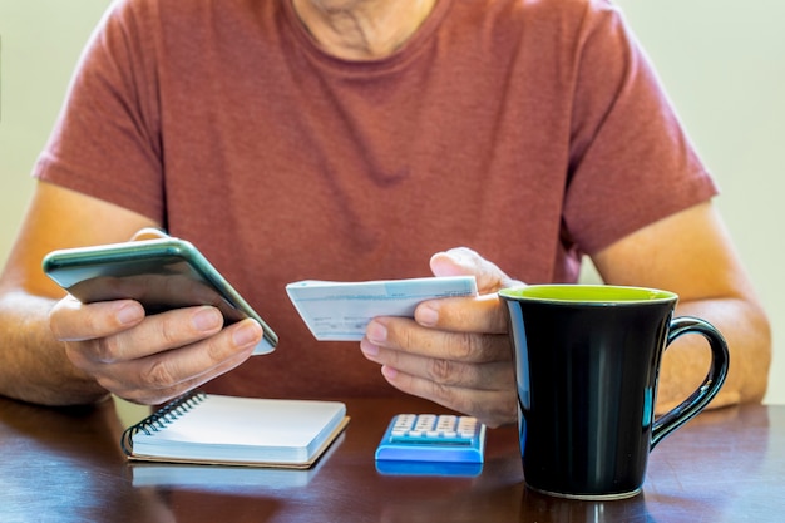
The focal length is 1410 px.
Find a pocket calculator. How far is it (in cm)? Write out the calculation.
Position in the image: (433, 439)
Endpoints: (379, 443), (484, 438)
Size in the image = √((484 - 379)² + (443 - 438)²) = 105 px
True size ≈ 6.5 cm
Depth = focal length × true size / size in the image = 1410 × 6.5 / 105 = 87.3 cm
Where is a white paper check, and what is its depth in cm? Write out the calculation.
Position in the image: (366, 301)
Endpoints: (299, 311), (474, 286)
Size in the image = √((474 - 299)² + (311 - 286)²) = 177 px
True size ≈ 10.8 cm
Depth = focal length × true size / size in the image = 1410 × 10.8 / 177 = 86.0 cm
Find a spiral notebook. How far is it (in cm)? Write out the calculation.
Position in the image: (237, 432)
Endpoints: (122, 439), (347, 422)
Size in the image = √((347 - 122)² + (439 - 422)²) = 226 px
True size ≈ 14.2 cm
Depth = focal length × true size / size in the image = 1410 × 14.2 / 226 = 88.6 cm
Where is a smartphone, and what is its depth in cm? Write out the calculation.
Position in the image: (151, 280)
Endpoints: (48, 255), (276, 335)
Size in the image = √((276 - 48)² + (335 - 255)²) = 242 px
True size ≈ 13.9 cm
Depth = focal length × true size / size in the image = 1410 × 13.9 / 242 = 81.0 cm
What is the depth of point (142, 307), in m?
0.86
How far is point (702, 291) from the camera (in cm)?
115.9
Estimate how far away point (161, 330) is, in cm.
87.1
